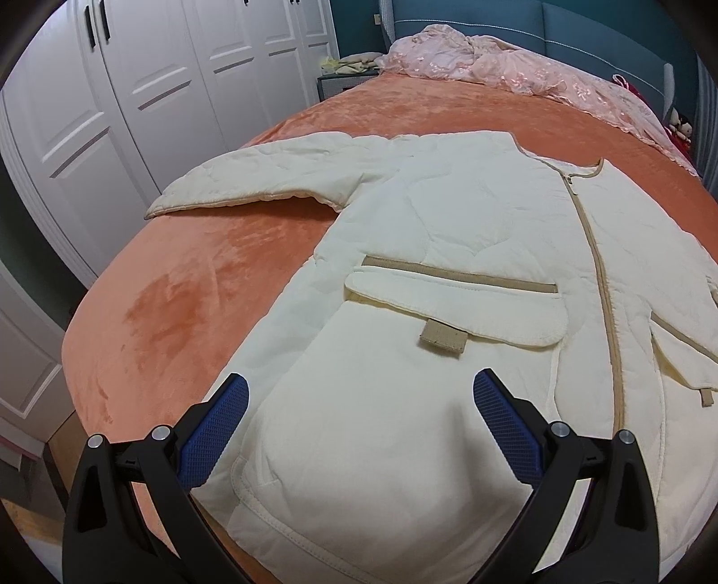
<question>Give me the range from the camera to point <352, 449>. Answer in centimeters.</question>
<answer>About 11.4 centimeters</answer>
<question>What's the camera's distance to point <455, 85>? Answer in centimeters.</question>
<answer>About 81.5 centimeters</answer>
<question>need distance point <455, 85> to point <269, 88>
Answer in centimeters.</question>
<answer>About 93.5 centimeters</answer>
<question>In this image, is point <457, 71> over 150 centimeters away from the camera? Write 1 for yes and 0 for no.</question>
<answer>0</answer>
